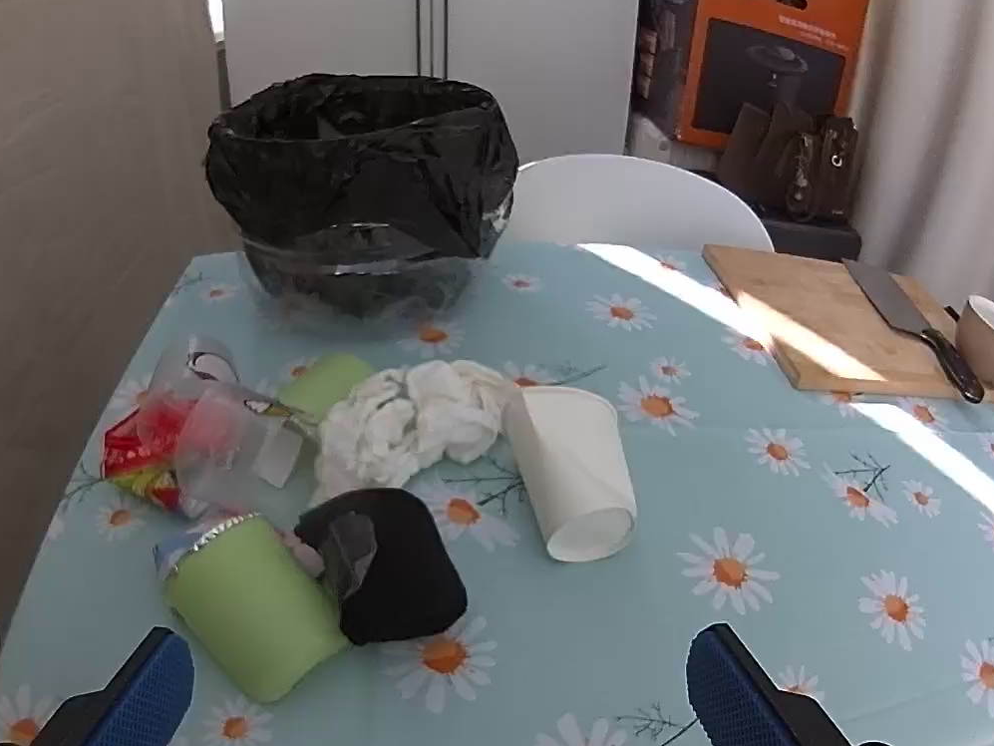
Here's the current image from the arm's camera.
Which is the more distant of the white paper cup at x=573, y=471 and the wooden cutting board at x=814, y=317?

wooden cutting board

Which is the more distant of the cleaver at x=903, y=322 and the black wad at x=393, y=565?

cleaver

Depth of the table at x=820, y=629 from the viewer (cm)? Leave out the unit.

30.8

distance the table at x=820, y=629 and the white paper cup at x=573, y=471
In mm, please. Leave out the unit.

187

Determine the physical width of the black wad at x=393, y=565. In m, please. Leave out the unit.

0.064

